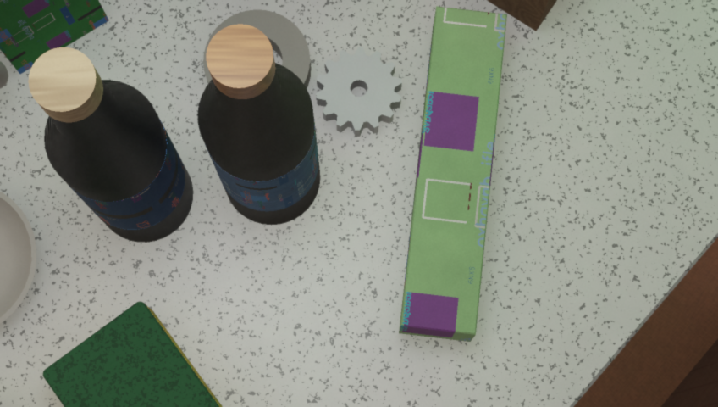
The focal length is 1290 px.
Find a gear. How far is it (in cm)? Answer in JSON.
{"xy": [365, 78], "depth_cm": 80.1}
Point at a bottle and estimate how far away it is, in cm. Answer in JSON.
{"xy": [258, 128], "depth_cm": 63.0}
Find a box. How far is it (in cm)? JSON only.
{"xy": [454, 175], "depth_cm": 76.3}
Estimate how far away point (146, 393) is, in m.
0.736
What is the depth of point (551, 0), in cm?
79.1
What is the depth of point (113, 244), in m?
0.793
